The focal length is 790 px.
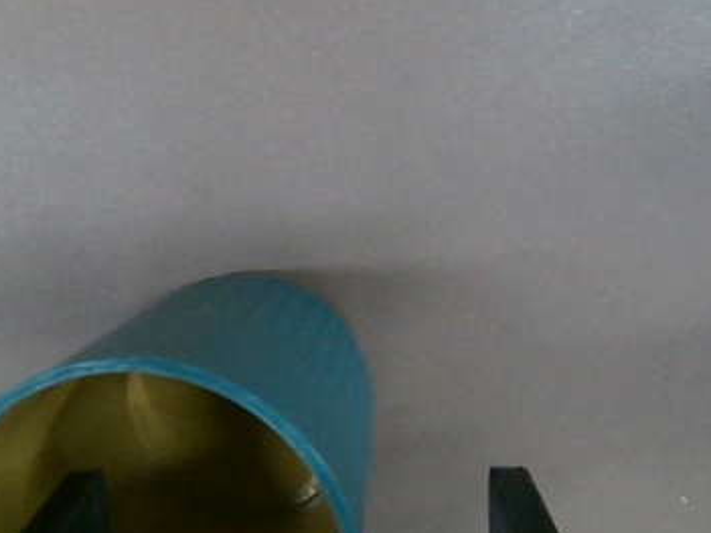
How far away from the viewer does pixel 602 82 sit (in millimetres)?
212

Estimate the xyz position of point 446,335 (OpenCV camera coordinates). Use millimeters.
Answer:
(26, 19, 227)

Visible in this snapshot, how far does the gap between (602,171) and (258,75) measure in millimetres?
100

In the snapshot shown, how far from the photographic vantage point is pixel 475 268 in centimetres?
22.3

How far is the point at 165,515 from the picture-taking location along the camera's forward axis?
0.723 ft

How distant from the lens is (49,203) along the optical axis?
0.748 ft

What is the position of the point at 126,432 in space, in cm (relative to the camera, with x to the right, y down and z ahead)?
(-6.5, 4.7, 22.6)

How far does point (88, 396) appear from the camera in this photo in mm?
207

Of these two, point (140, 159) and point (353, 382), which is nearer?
point (353, 382)

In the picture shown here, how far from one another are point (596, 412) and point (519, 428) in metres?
0.022

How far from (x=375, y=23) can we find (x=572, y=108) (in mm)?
59

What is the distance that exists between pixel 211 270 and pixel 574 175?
10.6 cm

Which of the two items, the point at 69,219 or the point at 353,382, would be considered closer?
the point at 353,382

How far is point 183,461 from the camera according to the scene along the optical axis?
0.233m

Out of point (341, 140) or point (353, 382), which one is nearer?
point (353, 382)

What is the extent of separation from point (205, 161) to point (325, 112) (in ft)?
0.122

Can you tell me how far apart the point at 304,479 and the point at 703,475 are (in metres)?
0.115

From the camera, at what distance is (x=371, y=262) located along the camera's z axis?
0.225 meters

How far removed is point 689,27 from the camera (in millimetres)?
208

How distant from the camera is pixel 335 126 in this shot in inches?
8.62

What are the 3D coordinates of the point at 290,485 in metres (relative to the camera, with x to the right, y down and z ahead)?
(-0.019, 0.063, 0.233)
